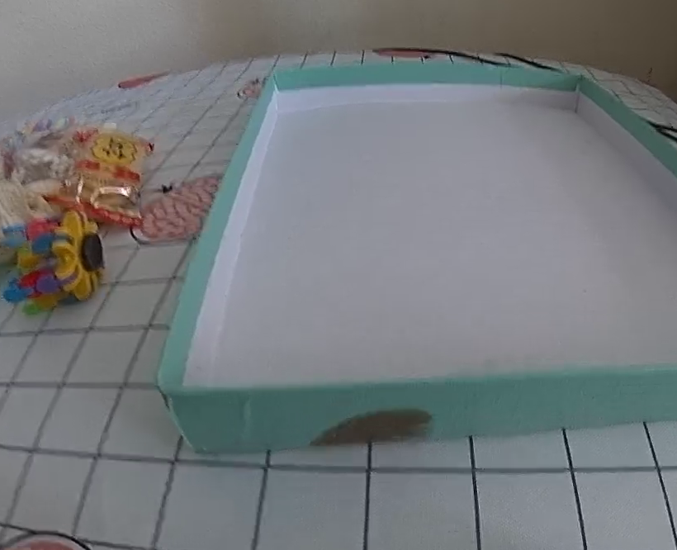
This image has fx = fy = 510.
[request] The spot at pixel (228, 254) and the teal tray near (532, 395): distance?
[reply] 13.2 cm
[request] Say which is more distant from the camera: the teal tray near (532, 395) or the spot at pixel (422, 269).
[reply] The spot at pixel (422, 269)
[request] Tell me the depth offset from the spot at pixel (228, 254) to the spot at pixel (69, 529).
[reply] -8.5 cm
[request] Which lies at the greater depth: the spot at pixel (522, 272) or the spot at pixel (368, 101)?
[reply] The spot at pixel (368, 101)
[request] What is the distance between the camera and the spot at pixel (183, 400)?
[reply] 12.2 cm
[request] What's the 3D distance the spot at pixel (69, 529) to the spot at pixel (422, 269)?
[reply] 15.4 cm
